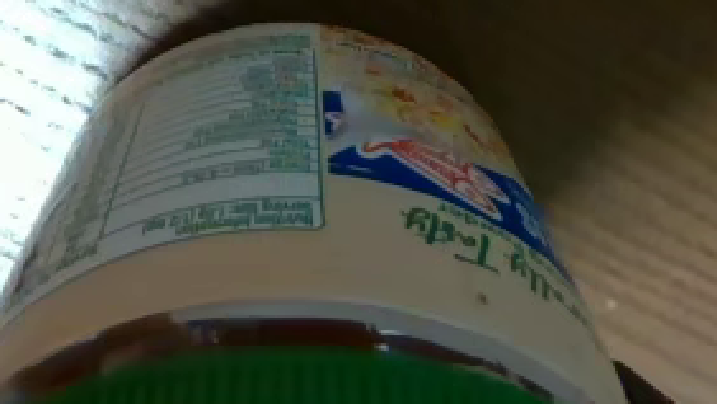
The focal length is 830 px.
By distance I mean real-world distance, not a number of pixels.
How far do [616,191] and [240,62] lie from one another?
0.062 meters

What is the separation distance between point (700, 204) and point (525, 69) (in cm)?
3.6

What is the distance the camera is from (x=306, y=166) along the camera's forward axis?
8.4 centimetres

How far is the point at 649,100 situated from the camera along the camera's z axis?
0.120m

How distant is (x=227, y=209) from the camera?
0.248 ft

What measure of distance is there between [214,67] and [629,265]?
0.075 meters

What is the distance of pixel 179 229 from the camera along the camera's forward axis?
0.241 feet

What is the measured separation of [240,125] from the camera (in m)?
0.087

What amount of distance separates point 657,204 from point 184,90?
7.4cm

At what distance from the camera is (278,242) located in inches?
2.90

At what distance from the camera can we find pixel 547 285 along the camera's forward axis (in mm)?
91

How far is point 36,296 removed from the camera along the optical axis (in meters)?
0.075

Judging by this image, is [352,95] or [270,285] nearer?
[270,285]

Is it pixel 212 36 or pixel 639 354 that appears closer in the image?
pixel 212 36

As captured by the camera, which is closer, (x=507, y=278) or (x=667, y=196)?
(x=507, y=278)

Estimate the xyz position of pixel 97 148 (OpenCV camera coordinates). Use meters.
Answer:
(-0.032, -0.006, 0.097)

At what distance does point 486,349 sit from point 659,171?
0.212 ft

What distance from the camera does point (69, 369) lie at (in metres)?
0.064

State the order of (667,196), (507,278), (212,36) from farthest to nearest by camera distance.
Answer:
(667,196) → (212,36) → (507,278)

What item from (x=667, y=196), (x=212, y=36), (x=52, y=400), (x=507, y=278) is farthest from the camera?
(x=667, y=196)

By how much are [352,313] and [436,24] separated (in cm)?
5.4

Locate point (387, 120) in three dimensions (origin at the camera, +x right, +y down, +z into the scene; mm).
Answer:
(3, -10, 97)

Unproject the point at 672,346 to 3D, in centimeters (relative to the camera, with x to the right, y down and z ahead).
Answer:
(5.2, 2.4, 14.6)
